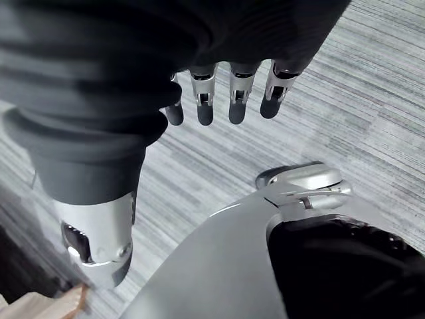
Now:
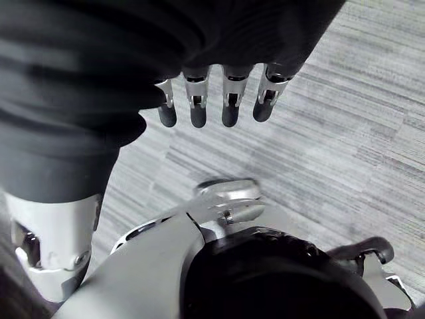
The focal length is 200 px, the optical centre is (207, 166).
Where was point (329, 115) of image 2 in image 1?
[306, 104]
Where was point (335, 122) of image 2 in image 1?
[312, 111]
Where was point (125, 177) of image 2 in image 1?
hidden
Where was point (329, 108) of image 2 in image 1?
[307, 97]
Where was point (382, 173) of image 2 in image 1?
[352, 164]
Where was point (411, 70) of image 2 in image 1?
[393, 62]
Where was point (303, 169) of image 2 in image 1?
[277, 155]
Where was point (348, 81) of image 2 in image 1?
[329, 70]
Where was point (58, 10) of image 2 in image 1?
on the gripper
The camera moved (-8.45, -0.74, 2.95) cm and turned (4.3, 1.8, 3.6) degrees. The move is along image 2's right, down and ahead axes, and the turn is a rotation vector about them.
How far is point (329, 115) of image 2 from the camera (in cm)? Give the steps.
In image 1: (306, 104)
Lens distortion: small
With the camera's turn undone = (306, 104) rotated by (-4.3, -1.8, -3.6) degrees = (293, 115)
Parallax in x = 293 - 329 = -36 px
Pixels from centre = 293 - 207 = 86 px
Depth = (focal length * move right - pixels from centre * move ahead) / parallax = (200 * (-8.45) - 86 * 2.95) / (-36) = (-1690 - 253.7) / (-36) = -1943.7 / (-36) = 54.0 cm
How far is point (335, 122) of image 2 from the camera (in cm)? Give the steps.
In image 1: (312, 111)
Lens distortion: small
With the camera's turn undone = (312, 111) rotated by (-4.3, -1.8, -3.6) degrees = (299, 122)
Parallax in x = 299 - 335 = -36 px
Pixels from centre = 299 - 207 = 92 px
Depth = (focal length * move right - pixels from centre * move ahead) / parallax = (200 * (-8.45) - 92 * 2.95) / (-36) = (-1690 - 271.4) / (-36) = -1961.4 / (-36) = 54.5 cm
